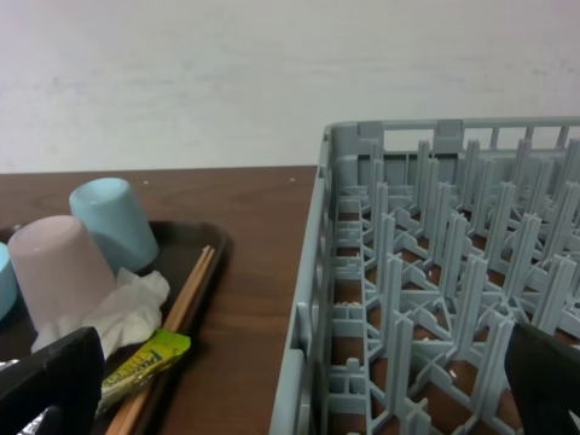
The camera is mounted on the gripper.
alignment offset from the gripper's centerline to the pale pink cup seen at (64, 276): 0.20 meters to the left / 0.10 meters down
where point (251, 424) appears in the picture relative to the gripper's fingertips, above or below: Below
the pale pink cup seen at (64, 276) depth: 0.31 meters
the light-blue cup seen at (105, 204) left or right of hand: Left
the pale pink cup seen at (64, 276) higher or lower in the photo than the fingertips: Higher
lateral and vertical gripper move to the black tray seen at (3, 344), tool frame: 0.26 meters to the left / 0.16 meters down
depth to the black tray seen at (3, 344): 0.33 meters
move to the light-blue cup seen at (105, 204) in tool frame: 0.19 meters to the left / 0.07 meters down / 0.26 meters forward
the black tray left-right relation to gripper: Left
